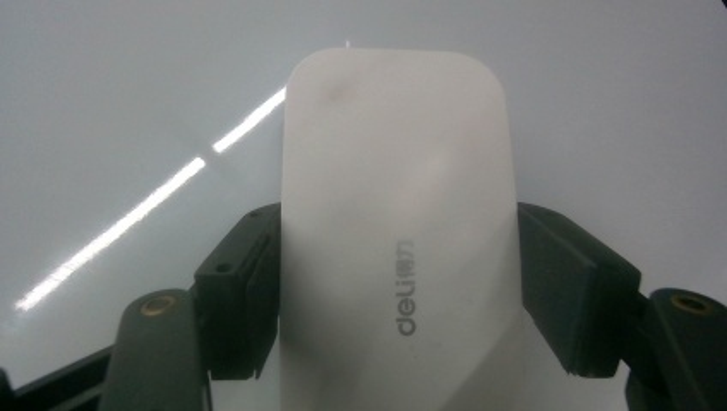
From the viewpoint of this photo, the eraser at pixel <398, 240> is 0.092 m away.
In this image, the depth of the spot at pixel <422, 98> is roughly 0.100 m.
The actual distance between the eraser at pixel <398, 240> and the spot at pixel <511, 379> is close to 0.043 m.
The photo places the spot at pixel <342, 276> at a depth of 0.090 m.
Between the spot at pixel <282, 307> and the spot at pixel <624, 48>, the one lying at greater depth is the spot at pixel <624, 48>.
